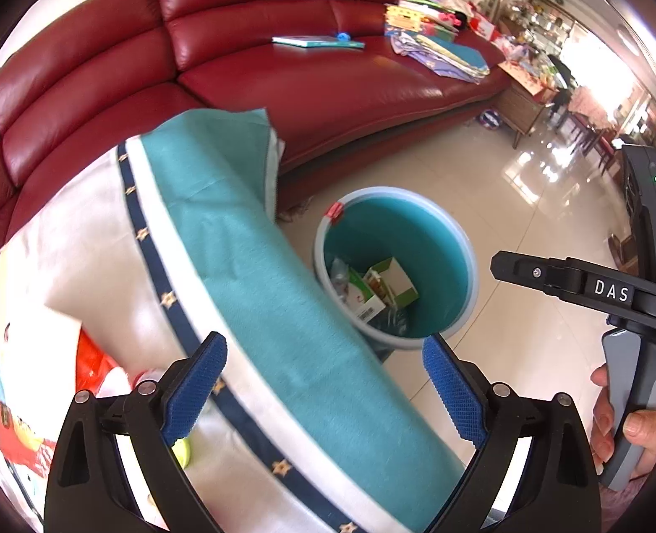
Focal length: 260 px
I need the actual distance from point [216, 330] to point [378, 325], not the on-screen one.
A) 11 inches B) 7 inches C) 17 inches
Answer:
A) 11 inches
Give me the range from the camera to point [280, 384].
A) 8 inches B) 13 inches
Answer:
A) 8 inches
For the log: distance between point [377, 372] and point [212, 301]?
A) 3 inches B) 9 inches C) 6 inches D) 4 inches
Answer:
C) 6 inches
